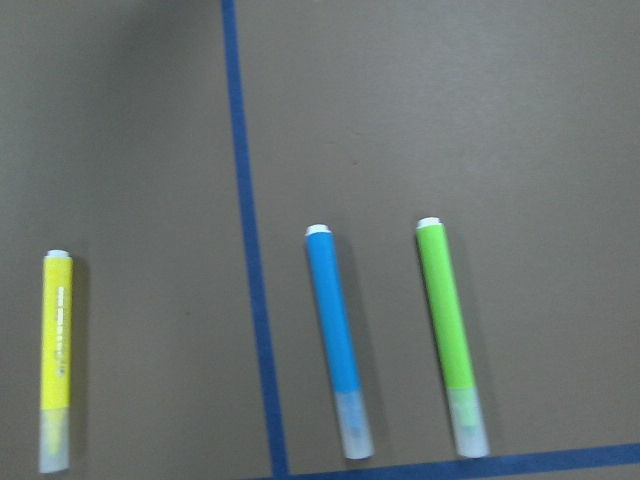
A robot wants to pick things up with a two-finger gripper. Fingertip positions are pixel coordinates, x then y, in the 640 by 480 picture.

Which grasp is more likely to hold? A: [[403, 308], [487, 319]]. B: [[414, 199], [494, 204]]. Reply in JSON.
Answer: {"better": "A", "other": "misses"}

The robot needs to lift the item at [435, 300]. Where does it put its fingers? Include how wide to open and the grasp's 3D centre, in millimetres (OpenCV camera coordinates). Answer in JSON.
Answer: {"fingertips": [[415, 335], [480, 326]], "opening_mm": 37, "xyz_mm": [73, 53, 266]}

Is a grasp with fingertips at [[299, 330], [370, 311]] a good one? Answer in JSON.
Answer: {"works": true}

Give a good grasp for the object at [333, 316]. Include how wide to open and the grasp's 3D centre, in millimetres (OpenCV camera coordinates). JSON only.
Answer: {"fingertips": [[306, 341], [368, 329]], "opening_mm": 37, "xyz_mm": [10, 57, 272]}

